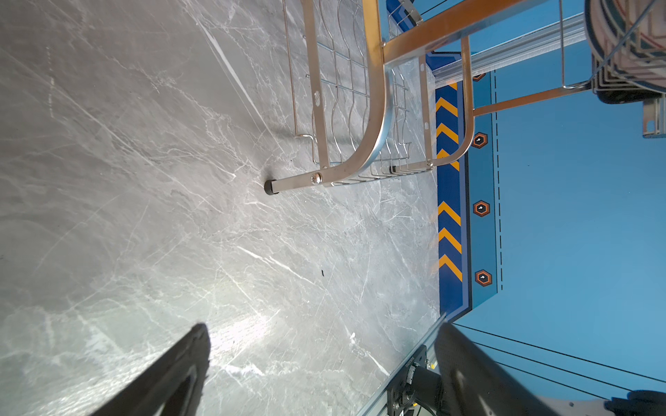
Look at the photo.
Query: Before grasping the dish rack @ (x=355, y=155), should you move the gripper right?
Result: Yes.
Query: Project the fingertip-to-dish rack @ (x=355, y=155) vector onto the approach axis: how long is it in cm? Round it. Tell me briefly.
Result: Roughly 11 cm.
